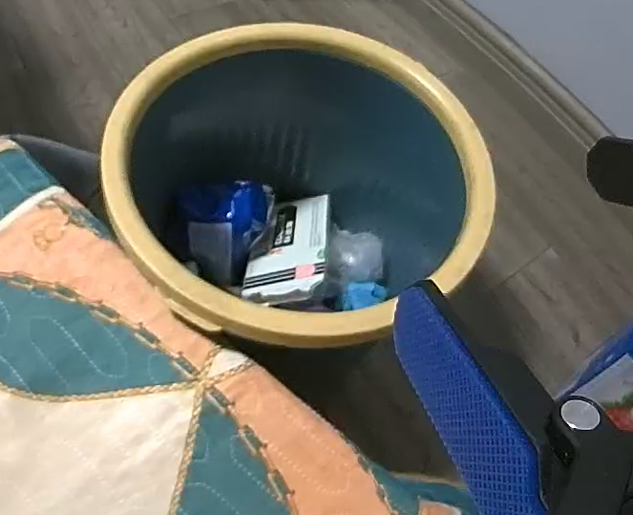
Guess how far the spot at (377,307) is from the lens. Approximately 32.6 cm
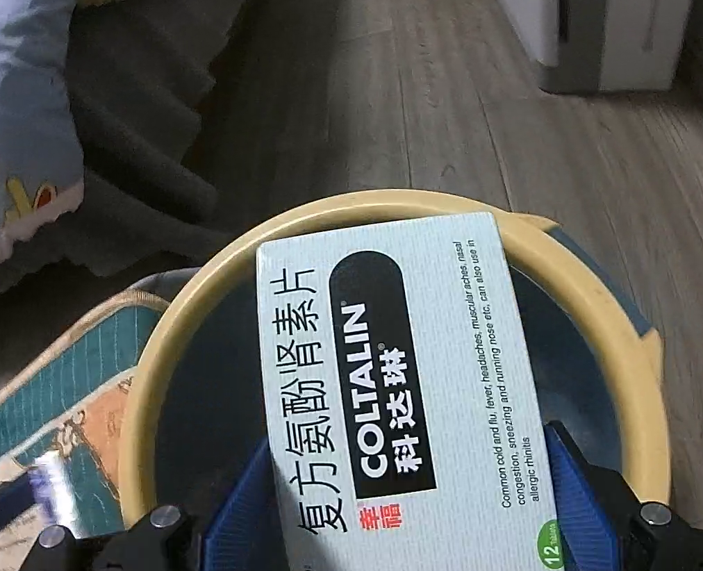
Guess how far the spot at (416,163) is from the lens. Approximately 56.8 cm
